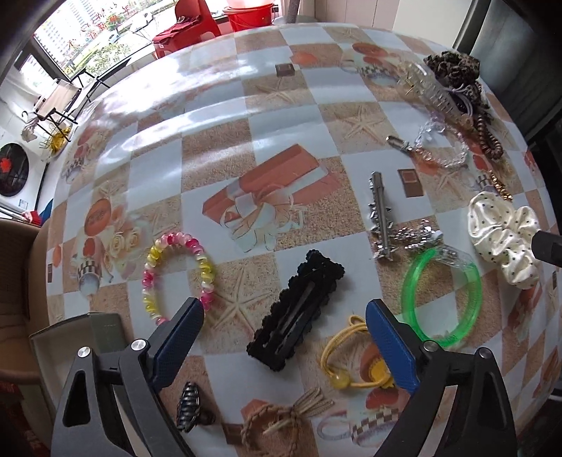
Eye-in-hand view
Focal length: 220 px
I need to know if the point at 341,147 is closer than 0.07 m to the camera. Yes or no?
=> No.
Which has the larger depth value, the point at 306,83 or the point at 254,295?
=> Looks like the point at 306,83.
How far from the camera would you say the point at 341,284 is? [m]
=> 0.139 m, roughly.
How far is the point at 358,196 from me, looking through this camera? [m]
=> That's 0.152 m.
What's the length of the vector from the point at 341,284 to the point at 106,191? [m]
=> About 0.248 m apart.
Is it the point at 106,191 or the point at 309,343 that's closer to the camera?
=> The point at 309,343 is closer to the camera.
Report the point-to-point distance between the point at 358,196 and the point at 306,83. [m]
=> Roughly 0.138 m.
